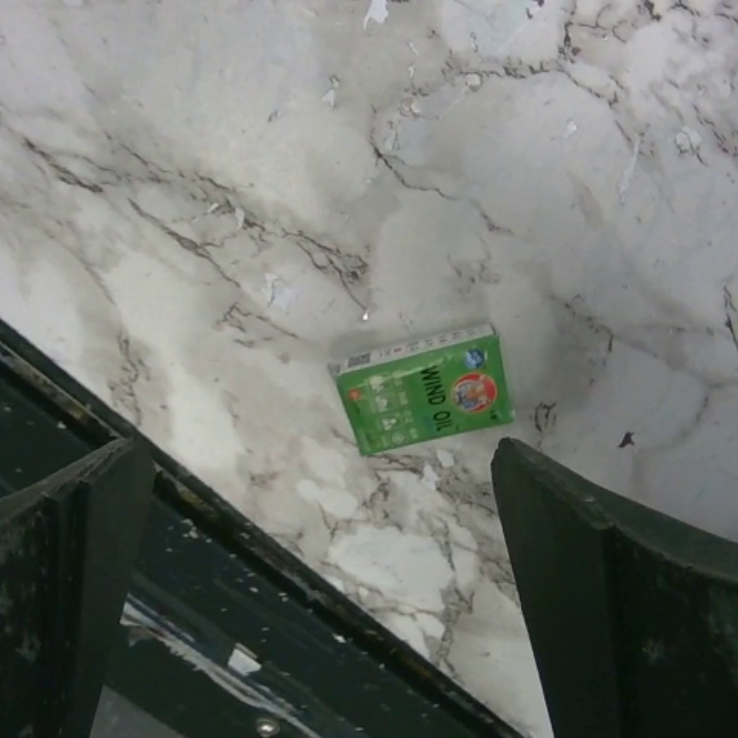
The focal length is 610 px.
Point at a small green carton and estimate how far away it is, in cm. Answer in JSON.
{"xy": [409, 392], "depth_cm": 20.5}
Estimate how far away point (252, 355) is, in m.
0.23
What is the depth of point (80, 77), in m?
0.20
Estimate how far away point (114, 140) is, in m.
0.20
